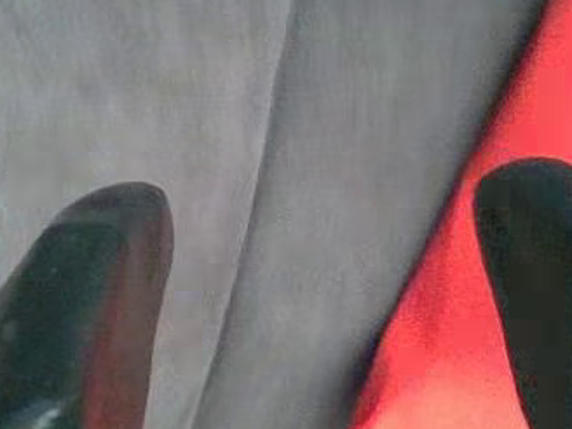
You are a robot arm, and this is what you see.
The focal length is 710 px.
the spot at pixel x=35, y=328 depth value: 0.062 metres
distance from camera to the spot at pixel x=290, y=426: 0.308 metres
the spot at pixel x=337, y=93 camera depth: 0.318 metres
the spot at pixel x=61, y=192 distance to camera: 0.241 metres
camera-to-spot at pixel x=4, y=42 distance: 0.230 metres
